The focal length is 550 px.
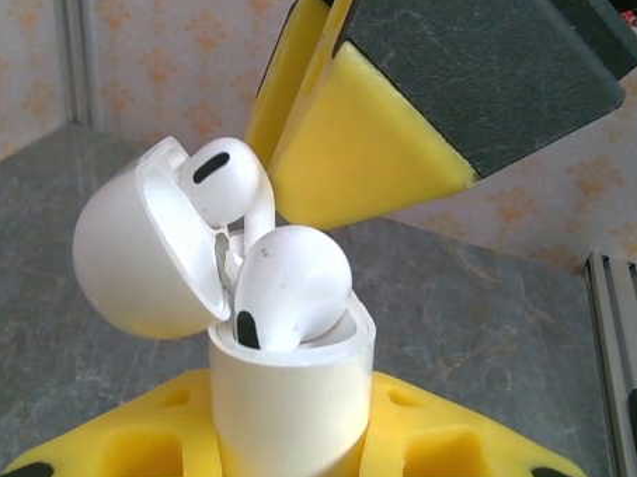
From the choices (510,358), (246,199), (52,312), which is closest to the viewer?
(246,199)

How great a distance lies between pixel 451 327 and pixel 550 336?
0.10 m

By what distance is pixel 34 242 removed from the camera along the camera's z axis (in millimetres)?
550

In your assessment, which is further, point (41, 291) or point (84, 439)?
point (41, 291)

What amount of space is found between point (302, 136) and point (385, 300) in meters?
0.47

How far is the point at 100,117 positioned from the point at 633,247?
0.73 meters

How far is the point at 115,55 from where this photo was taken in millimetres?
741

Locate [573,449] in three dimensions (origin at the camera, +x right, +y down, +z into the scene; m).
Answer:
(0.199, 0.165, 0.457)

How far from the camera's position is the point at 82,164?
67.8 centimetres

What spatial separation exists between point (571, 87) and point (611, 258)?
2.165 feet

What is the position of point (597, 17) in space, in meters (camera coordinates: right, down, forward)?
(0.054, -0.043, 0.107)

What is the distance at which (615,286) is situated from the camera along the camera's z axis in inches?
25.10

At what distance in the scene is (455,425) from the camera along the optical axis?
0.236 ft

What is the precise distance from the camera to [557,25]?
97mm

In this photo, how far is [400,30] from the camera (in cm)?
9.0

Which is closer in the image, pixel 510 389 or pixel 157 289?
pixel 157 289

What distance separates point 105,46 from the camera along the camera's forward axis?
73.8 centimetres
